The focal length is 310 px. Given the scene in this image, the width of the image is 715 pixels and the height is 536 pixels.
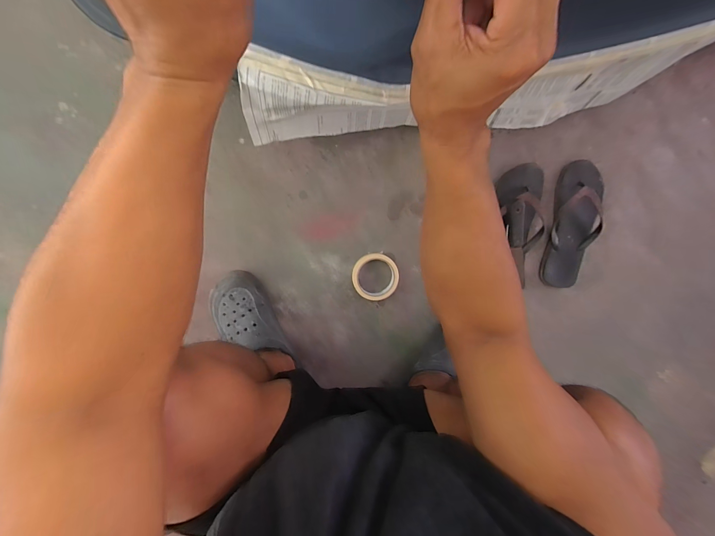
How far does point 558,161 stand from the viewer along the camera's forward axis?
66.5 cm

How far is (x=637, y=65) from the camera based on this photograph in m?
0.497

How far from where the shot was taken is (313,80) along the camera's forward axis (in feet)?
1.342

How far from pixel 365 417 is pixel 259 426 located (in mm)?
124

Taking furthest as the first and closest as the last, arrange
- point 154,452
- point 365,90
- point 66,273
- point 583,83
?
point 583,83 → point 365,90 → point 154,452 → point 66,273

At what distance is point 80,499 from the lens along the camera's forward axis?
0.498 ft

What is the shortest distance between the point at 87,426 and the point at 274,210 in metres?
0.499

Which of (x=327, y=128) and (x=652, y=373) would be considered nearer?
(x=327, y=128)

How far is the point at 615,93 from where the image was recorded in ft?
1.878

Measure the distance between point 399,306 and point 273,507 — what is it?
0.480 m

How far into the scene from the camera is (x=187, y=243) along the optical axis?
0.198 meters

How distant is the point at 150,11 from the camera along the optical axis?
5.51 inches

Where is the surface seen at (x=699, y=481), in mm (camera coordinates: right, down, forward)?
(1016, 632, 907)

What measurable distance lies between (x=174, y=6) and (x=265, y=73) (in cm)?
30.6

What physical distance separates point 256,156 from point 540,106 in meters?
0.528

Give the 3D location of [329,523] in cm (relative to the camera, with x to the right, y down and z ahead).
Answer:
(-2.0, 18.5, 22.2)

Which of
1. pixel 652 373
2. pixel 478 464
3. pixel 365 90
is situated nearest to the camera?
pixel 478 464

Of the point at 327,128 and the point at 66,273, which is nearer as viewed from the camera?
the point at 66,273

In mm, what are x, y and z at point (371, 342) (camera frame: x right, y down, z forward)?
(32, 166, 680)

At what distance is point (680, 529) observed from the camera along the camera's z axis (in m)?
1.017

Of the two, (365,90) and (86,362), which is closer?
(86,362)

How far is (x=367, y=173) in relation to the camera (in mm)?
630

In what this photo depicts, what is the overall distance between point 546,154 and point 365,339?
556mm
